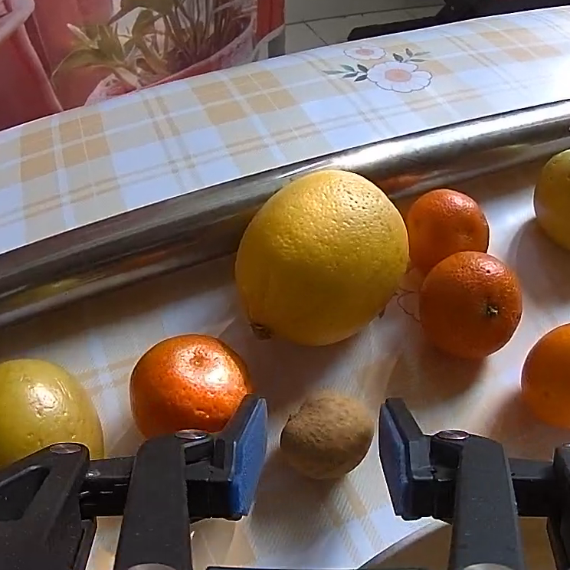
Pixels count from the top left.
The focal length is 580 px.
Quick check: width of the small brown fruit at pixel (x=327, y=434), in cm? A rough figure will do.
3 centimetres
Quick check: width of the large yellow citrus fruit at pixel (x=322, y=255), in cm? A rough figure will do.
6 centimetres
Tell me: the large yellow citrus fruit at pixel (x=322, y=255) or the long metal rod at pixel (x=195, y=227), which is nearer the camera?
the large yellow citrus fruit
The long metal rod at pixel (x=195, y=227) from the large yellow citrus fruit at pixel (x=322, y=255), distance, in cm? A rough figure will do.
6 centimetres
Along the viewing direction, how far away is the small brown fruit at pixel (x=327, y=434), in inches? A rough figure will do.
7 inches
